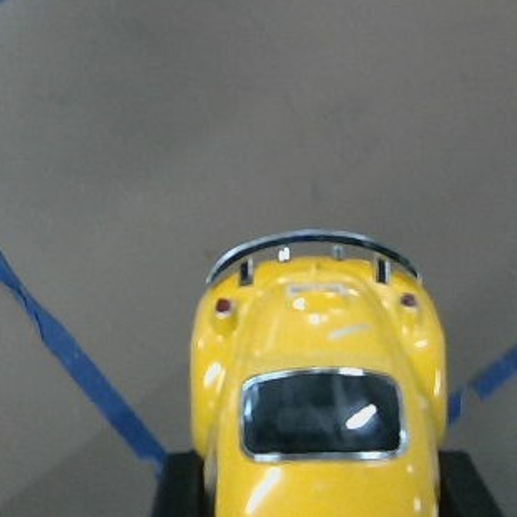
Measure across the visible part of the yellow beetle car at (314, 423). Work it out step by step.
Real size ~ 4.9 cm
Edge pixels: (192, 423), (444, 423)
Size in the image = 444 - 192 = 252 px
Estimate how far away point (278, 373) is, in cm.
13.4
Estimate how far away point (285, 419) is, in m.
0.130
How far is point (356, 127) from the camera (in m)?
0.304
